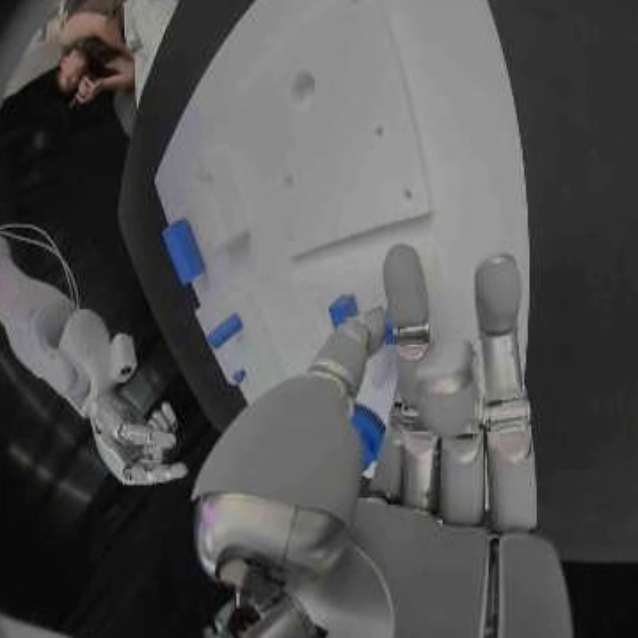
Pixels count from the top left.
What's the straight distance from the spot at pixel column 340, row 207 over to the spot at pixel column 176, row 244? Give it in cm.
21.3 centimetres.
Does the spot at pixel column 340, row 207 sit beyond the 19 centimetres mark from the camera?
No.
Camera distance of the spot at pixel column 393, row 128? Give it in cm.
10.5 centimetres.
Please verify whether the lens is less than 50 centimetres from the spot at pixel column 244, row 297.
Yes.
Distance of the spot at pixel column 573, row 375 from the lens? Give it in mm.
90 millimetres.
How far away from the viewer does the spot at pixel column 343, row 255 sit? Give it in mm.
160 millimetres.
